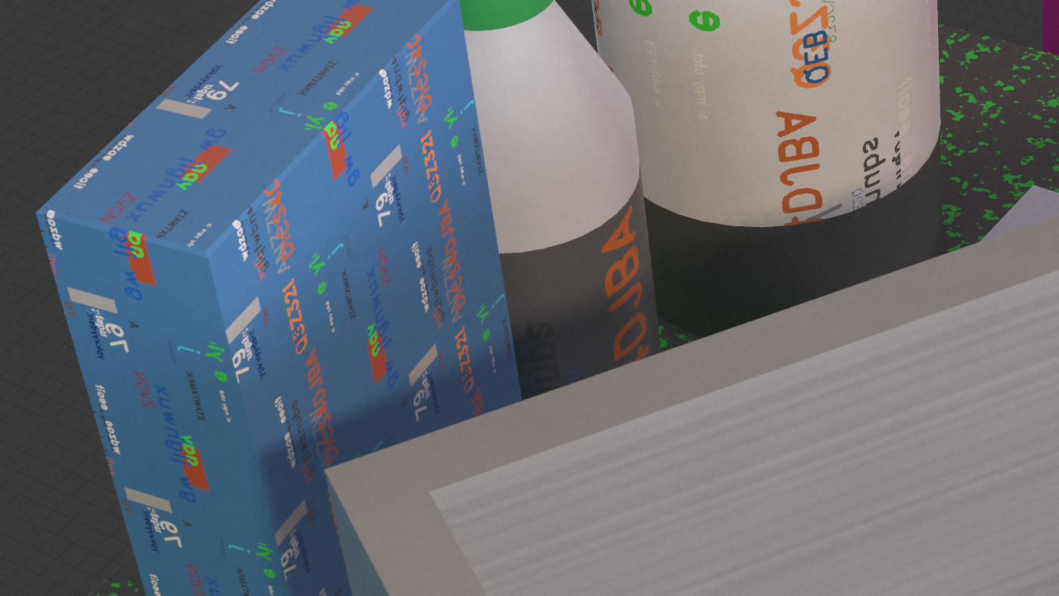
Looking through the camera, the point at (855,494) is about 46 cm away.
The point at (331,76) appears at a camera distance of 51 cm.
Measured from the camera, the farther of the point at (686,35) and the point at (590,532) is the point at (686,35).
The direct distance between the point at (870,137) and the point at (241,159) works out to 23 cm.
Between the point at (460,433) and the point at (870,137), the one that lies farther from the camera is the point at (870,137).
